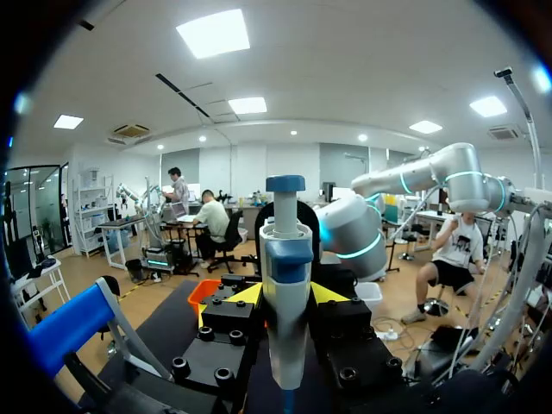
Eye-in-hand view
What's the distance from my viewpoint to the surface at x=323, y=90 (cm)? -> 221.8
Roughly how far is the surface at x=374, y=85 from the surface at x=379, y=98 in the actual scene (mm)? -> 436
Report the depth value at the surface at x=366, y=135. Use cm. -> 403.1
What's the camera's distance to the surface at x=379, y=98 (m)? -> 2.196
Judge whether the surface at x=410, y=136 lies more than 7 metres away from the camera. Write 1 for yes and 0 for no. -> 0
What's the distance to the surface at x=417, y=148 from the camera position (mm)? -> 4375
